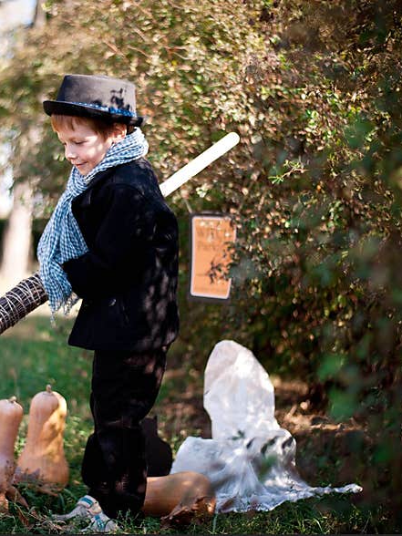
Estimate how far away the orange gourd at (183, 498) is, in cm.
345.9
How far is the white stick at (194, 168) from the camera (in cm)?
359.2
